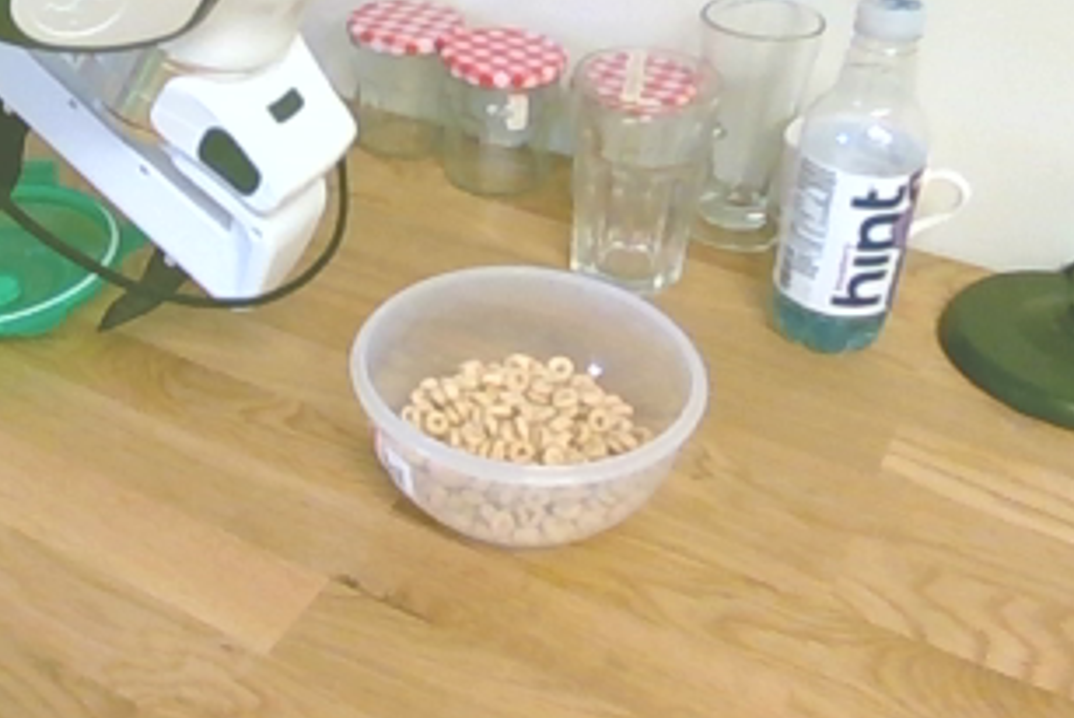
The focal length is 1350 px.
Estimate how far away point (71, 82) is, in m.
0.616
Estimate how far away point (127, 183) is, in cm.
62.4
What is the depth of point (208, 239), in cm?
61.2
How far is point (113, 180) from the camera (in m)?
0.628
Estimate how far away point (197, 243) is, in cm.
61.7
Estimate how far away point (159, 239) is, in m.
0.631
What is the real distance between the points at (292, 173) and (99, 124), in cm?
10.6
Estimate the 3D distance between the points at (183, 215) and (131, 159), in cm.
3.5
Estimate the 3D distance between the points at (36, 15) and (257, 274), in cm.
18.2
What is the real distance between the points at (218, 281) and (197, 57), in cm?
12.7
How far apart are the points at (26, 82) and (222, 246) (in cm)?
12.2
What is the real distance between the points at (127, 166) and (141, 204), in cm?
2.0
